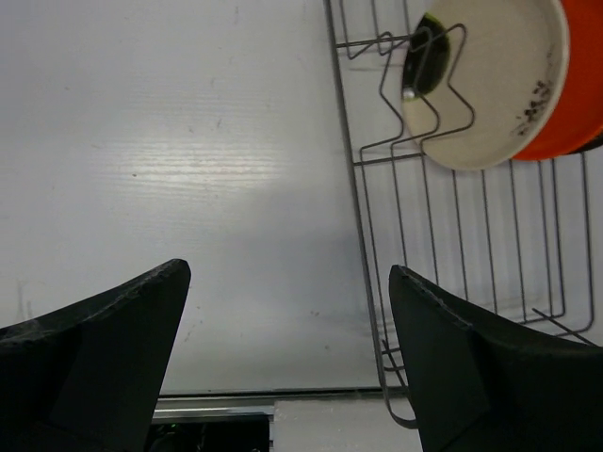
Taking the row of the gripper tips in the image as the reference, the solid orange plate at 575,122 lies above it.
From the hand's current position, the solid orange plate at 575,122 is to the right.
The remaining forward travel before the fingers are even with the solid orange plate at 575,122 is 15.8 cm.
